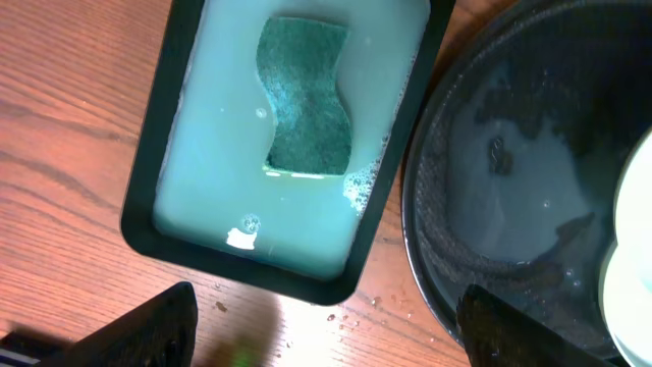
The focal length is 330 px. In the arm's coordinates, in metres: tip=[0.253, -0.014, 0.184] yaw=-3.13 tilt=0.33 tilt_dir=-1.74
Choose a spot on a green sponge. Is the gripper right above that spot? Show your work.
Green sponge: at (302, 42)
Spot straight below the gripper: (314, 194)
Gap right in the picture ≈ -0.011 m
Gap up in the picture ≈ 0.117 m
Picture right, in the arm's axes = (cos(yaw), sin(yaw)) = (cos(-3.13), sin(-3.13)) = (-1.000, -0.012)
Picture up, in the arm's axes = (-sin(yaw), cos(yaw)) = (0.012, -1.000)
Move = gap right × picture right + gap up × picture up = -0.011 × (-1.000, -0.012) + 0.117 × (0.012, -1.000) = (0.012, -0.117) m
Target = tip + move = (0.253, -0.014) + (0.012, -0.117) = (0.265, -0.131) m
Length of the move = √(0.012² + (-0.117)²) = 0.118 m
Lined up (within 0.02 m)? 0.118 ≥ 0.02, so no
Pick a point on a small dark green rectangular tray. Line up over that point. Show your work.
Small dark green rectangular tray: at (155, 245)
Spot straight below the gripper: (314, 194)
Gap right in the picture ≈ -0.128 m
Gap up in the picture ≈ -0.039 m
Picture right, in the arm's axes = (cos(yaw), sin(yaw)) = (cos(-3.13), sin(-3.13)) = (-1.000, -0.012)
Picture up, in the arm's axes = (-sin(yaw), cos(yaw)) = (0.012, -1.000)
Move = gap right × picture right + gap up × picture up = -0.128 × (-1.000, -0.012) + (-0.039) × (0.012, -1.000) = (0.128, 0.041) m
Target = tip + move = (0.253, -0.014) + (0.128, 0.041) = (0.381, 0.027) m
Length of the move = √(0.128² + 0.041²) = 0.134 m
Lined up before moving (within 0.02 m)? 0.134 ≥ 0.02, so no
